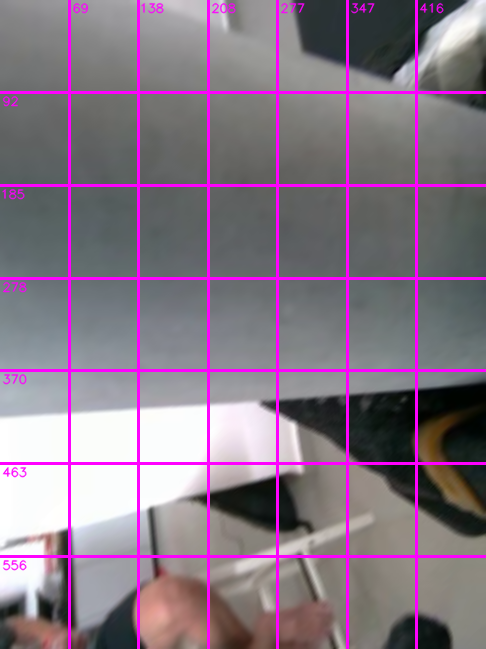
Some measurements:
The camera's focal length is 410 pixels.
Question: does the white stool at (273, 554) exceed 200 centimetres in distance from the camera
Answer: no

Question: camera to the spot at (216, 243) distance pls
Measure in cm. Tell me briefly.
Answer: Close to 4.6 centimetres.

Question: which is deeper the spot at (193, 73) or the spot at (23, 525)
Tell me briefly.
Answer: I'd go with the spot at (23, 525).

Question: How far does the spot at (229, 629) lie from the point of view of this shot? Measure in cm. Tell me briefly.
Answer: Depth: 85.7 centimetres.

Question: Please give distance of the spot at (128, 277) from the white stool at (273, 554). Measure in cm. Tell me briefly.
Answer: Looks like 125.8 centimetres.

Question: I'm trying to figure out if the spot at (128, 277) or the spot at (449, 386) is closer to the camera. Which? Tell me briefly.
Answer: The spot at (128, 277), by the look of it.

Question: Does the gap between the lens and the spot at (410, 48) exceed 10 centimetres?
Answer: no

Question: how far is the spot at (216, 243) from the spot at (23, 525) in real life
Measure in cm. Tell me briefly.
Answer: Somewhere around 114.7 centimetres.

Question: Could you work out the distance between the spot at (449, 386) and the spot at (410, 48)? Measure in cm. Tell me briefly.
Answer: Around 5.1 centimetres, point to point.

